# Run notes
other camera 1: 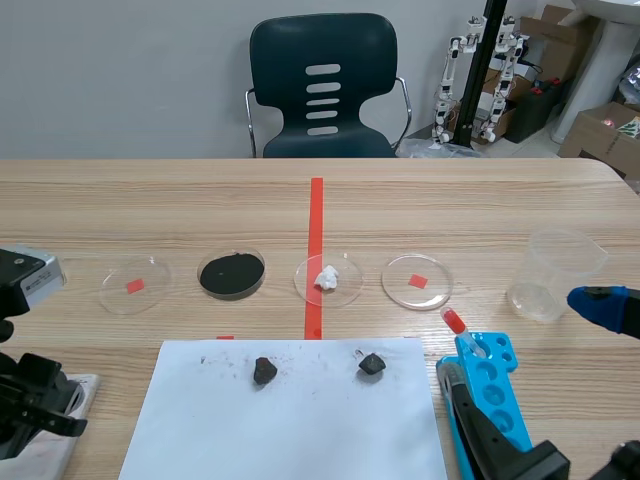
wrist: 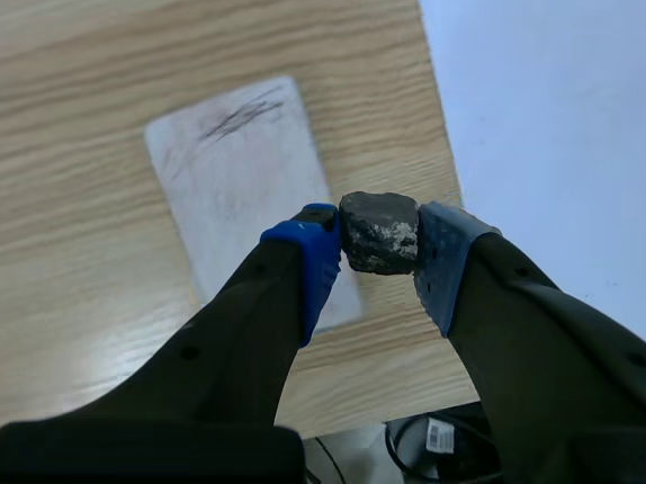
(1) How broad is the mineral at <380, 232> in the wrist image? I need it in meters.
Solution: 0.023 m
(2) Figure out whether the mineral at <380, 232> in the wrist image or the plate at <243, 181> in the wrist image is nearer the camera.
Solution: the mineral
